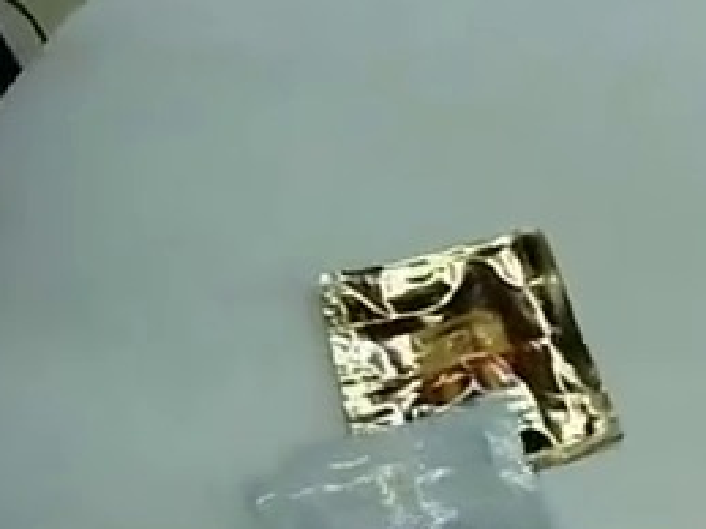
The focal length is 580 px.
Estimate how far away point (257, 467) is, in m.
0.143
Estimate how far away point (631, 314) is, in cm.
16.0
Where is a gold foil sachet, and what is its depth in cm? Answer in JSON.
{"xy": [453, 325], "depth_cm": 15.9}
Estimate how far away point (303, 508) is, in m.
0.138
